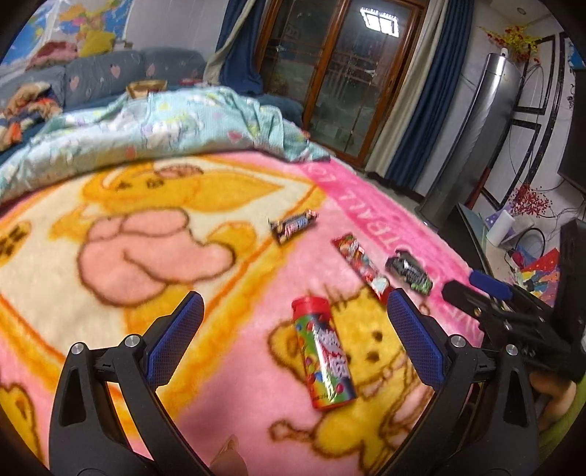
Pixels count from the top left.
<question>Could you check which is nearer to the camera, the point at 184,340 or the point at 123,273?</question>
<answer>The point at 184,340.</answer>
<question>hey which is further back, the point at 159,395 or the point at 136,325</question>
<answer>The point at 136,325.</answer>
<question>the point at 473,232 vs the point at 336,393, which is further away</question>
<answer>The point at 473,232.</answer>
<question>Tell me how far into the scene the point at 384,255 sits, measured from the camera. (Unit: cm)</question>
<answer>About 30.0 cm.</answer>
